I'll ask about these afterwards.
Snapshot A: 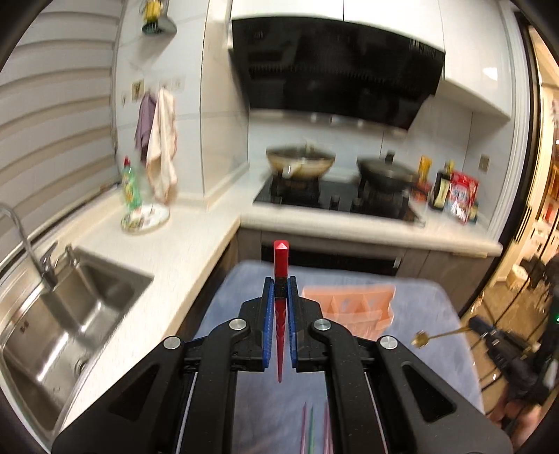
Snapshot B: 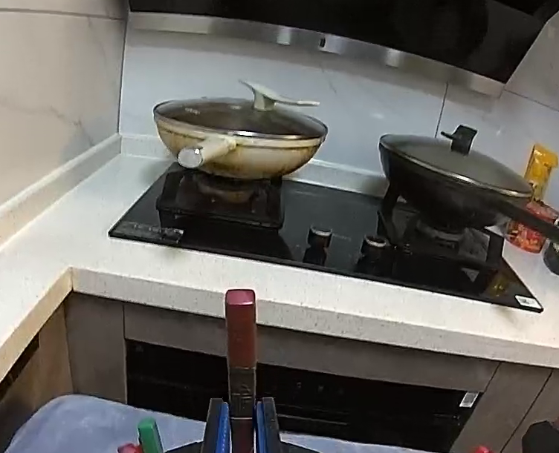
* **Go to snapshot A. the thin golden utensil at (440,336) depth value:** 0.397 metres
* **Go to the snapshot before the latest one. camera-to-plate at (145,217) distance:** 0.706 metres
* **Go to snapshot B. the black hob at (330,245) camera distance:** 0.797 metres
